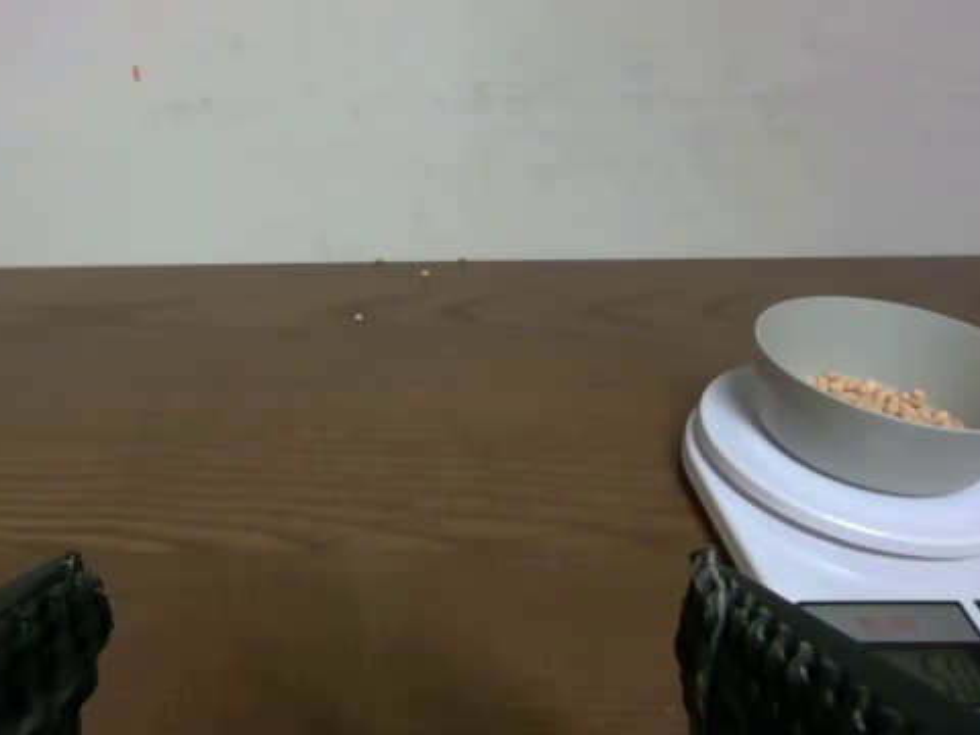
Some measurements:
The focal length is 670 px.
Current distance from fingertips to the bowl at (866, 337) in mm? 358
Give the along-axis distance from the fingertip plane to the scale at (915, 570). Measure in mm. 136
gripper has to go right for the scale? yes
